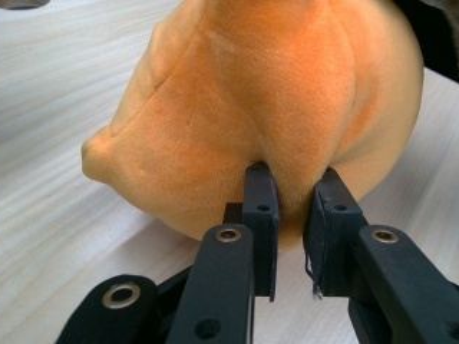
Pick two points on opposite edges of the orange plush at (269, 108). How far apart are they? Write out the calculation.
Real size ≈ 10.8 cm
Opposite edges: (152, 36), (383, 177)
Size in pixels = √((383 − 152)² + (177 − 36)²) = 271 px
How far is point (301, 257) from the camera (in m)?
0.17
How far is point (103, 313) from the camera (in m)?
0.05
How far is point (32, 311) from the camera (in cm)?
12.8
